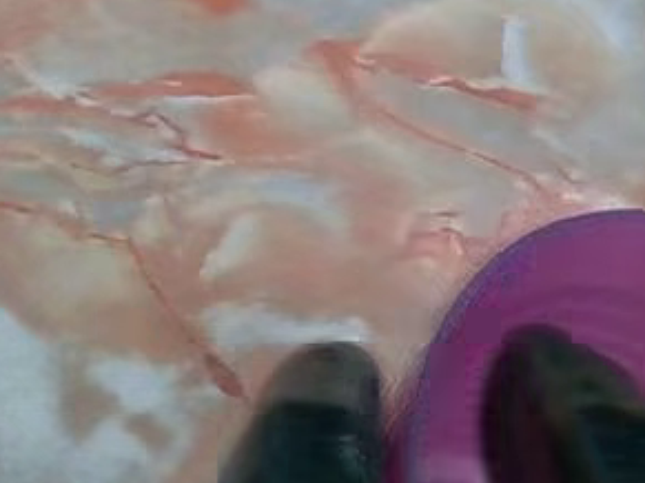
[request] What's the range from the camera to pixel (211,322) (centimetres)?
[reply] 20
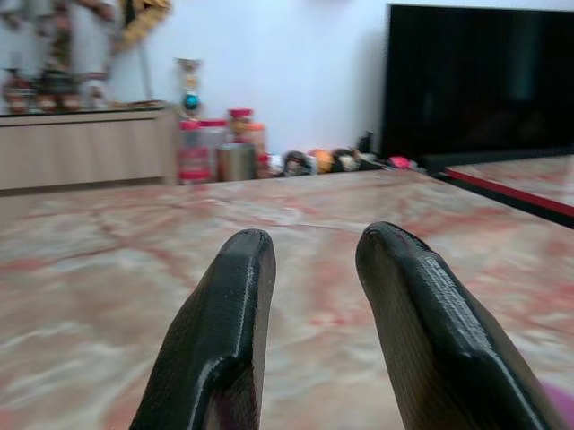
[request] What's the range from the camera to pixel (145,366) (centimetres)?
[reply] 29
